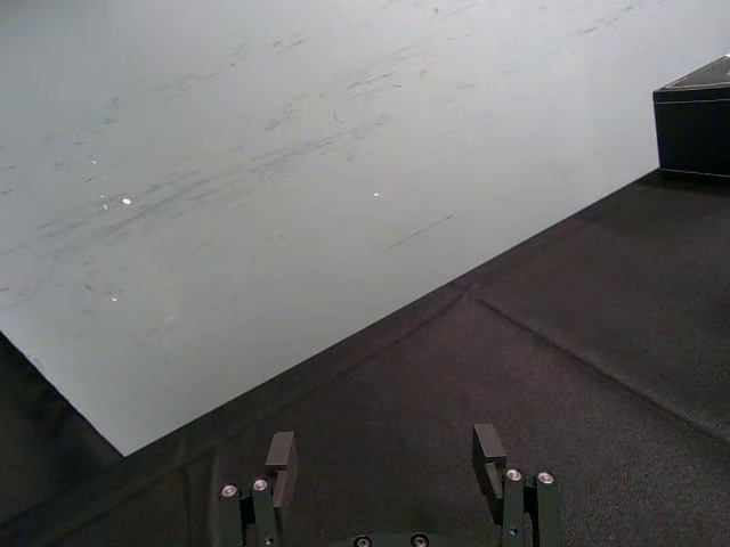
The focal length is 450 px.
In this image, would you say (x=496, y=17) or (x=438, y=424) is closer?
(x=438, y=424)

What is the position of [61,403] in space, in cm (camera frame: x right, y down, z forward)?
(-42.2, 17.9, 61.4)

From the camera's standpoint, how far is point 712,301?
0.351m

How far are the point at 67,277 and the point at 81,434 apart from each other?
0.217m

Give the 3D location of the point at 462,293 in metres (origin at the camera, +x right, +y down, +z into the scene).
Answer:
(0.112, 0.024, 0.542)

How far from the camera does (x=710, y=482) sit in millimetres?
233

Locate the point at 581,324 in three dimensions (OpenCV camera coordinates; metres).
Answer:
(0.189, 0.045, 0.402)

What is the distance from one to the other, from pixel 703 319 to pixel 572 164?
1.500 ft

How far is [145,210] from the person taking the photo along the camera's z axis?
0.602 m

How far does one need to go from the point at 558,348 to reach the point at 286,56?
1.585 feet

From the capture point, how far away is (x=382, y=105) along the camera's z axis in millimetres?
623

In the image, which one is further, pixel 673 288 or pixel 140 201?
pixel 140 201

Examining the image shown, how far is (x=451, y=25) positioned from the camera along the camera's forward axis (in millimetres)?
616

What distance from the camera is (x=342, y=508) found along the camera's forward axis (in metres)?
0.332

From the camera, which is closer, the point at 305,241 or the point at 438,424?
the point at 438,424

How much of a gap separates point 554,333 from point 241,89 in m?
0.481

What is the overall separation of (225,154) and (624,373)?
20.52 inches

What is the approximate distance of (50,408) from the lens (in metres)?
0.603

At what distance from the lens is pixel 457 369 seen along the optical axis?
1.386 ft

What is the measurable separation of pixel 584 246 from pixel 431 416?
0.282m

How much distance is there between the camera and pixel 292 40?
23.01 inches
